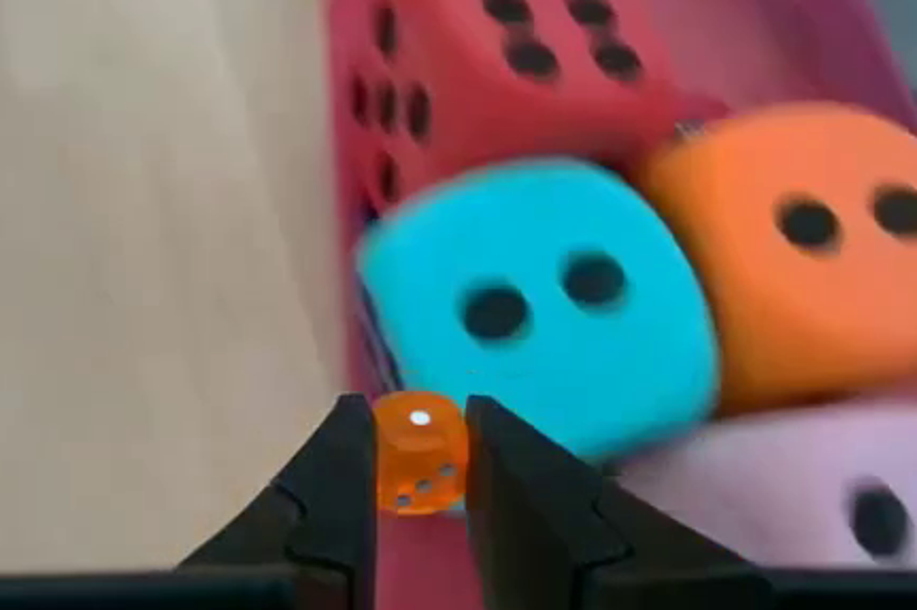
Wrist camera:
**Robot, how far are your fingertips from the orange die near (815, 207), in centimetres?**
14.2

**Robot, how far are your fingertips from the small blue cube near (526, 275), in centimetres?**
7.8

